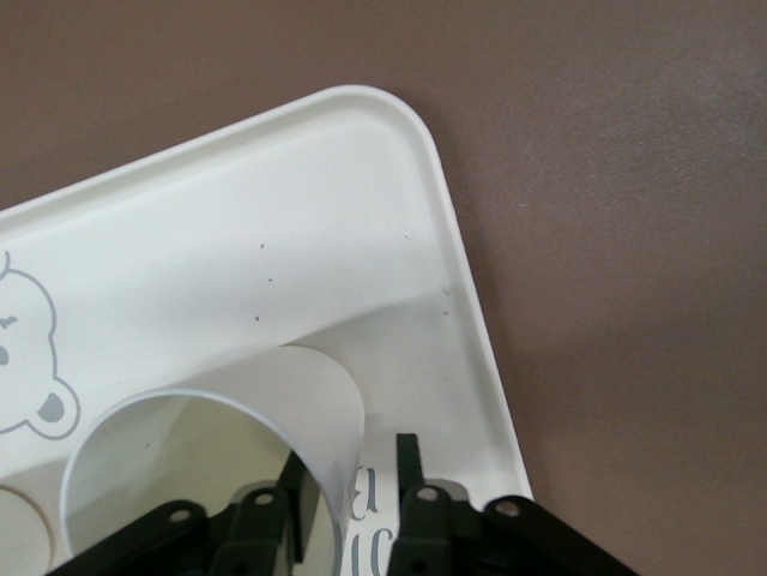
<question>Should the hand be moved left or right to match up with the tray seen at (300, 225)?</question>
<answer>left</answer>
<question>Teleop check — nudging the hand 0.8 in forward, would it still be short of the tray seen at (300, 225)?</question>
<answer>yep</answer>
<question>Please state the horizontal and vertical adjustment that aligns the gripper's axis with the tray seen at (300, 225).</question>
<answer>0.9 in left and 3.3 in up</answer>
